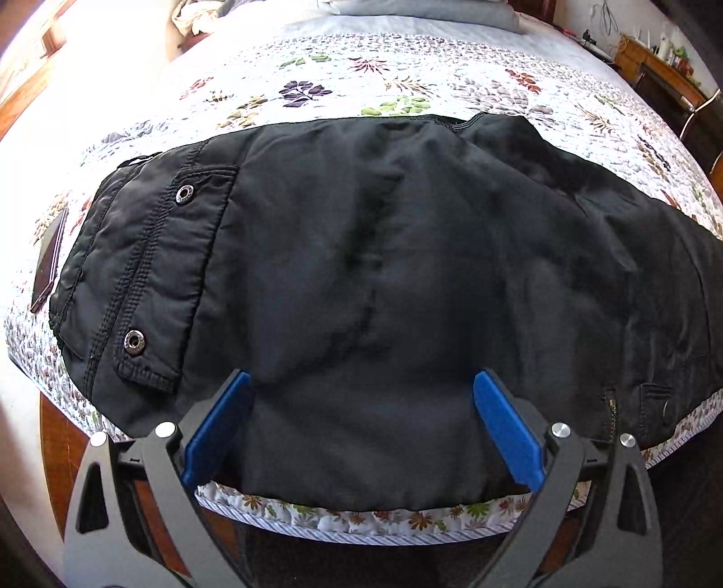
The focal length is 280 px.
Operator: Could you figure out which of the spot at (238, 381) and the black pants at (384, 272) is farther away?
Robot: black pants at (384, 272)
Operator: Order the spot at (464, 365) and the spot at (444, 230) by distance to the camera: which is closest?
Robot: spot at (464, 365)
Operator: Distance of the spot at (464, 365) relative to the black pants at (384, 272)? Answer in metres. Just the number.
Robot: 0.060
Operator: The spot at (357, 241) is how far from the camera? Answer in metres. Just the number.
Robot: 0.139
Operator: How far away does the spot at (251, 335) sit from the point where this was shot? Answer in metres. Just the number.
Robot: 0.125
Operator: What's the range from the camera to the spot at (332, 372)? Answer in metres. Just the number.
Robot: 0.121
Operator: the spot at (199, 275) further than 0.06 m from cam
Robot: Yep.
Operator: Kindly provide the distance between the spot at (199, 275) and the spot at (332, 372). Answer in metres. Just the number.
Robot: 0.084
